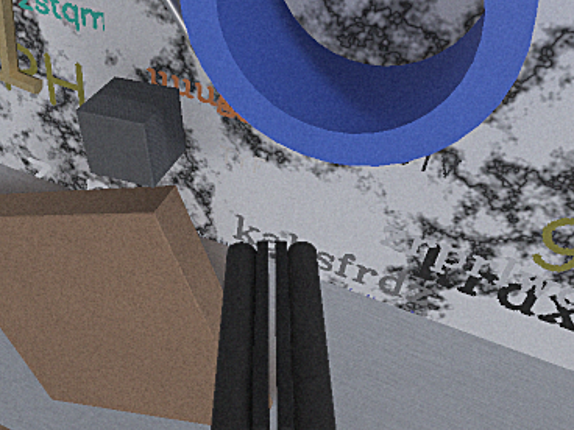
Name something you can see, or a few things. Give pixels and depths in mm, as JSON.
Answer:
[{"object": "hex key", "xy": [10, 45], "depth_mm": 283}, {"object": "cube", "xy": [133, 131], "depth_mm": 254}, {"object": "box", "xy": [95, 293], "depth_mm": 350}]

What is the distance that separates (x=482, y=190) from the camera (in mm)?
254

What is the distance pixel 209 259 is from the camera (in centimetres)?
33.6

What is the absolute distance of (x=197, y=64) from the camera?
263 millimetres

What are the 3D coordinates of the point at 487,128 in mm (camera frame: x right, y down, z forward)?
(73, -32, 237)

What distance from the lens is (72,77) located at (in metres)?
0.290

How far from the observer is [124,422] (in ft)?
1.608

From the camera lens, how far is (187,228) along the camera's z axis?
318mm

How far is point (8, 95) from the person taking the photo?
312 mm

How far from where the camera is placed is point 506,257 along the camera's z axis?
271 mm
